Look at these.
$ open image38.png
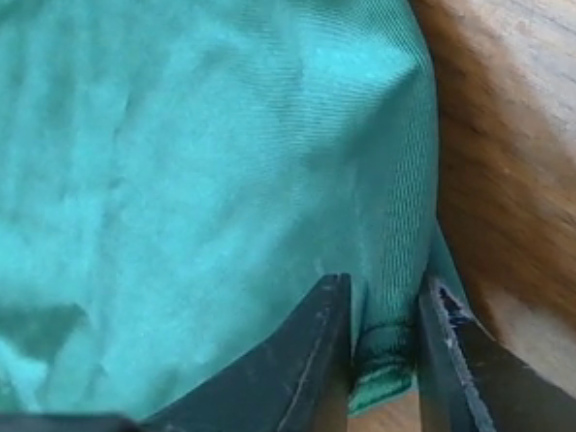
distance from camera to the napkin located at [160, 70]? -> Estimated at 0.220 m.
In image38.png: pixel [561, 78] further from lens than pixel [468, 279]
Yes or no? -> no
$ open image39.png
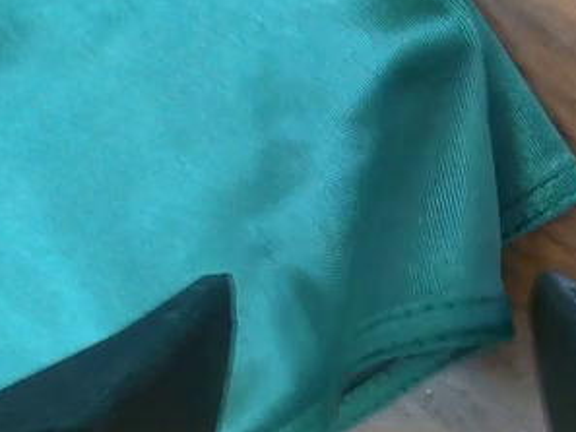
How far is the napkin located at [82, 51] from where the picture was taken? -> Approximately 0.174 m.
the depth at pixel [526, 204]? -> That's 0.149 m.
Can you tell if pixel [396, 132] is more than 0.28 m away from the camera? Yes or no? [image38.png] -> no
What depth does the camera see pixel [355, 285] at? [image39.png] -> Maybe 0.159 m.
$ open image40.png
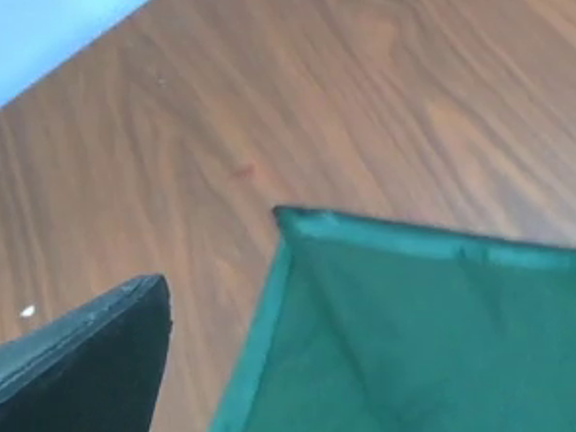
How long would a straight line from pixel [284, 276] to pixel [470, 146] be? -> Estimated: 0.145 m.
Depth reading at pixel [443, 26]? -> Looks like 0.528 m.
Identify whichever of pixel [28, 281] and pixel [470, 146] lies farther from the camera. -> Pixel [28, 281] is further away.
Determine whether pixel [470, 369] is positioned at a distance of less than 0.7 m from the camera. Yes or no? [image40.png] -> yes
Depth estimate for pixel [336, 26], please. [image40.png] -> I'd estimate 0.575 m.
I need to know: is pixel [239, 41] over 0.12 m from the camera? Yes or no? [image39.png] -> yes
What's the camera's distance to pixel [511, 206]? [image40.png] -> The camera is 0.443 m from pixel [511, 206].
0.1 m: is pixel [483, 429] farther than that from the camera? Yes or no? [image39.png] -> yes
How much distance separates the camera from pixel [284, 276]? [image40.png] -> I'd say 0.494 m.
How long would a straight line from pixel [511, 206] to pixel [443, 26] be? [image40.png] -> I get 0.156 m.
